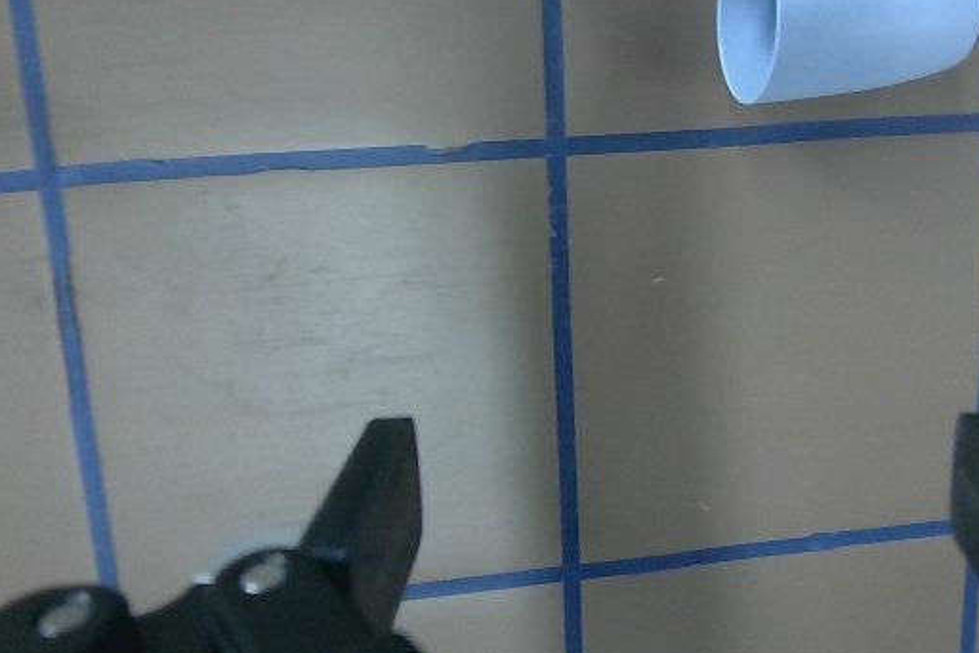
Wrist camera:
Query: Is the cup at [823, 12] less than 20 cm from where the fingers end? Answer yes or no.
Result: no
